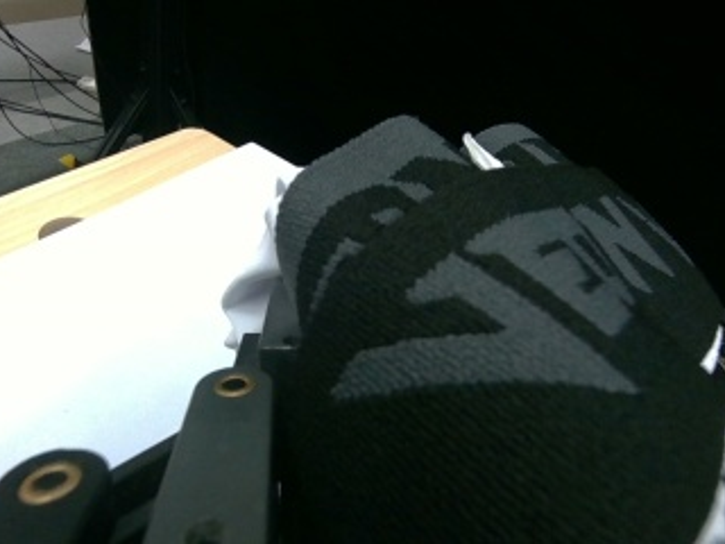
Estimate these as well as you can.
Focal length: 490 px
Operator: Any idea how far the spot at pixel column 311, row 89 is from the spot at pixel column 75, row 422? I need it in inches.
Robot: Roughly 37.8 in in a straight line.
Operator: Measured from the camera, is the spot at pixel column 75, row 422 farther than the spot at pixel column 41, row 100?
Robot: No.
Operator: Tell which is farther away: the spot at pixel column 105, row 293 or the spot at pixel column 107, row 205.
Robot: Farther: the spot at pixel column 107, row 205
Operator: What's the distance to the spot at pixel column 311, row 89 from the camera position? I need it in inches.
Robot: Maybe 44.0 in.
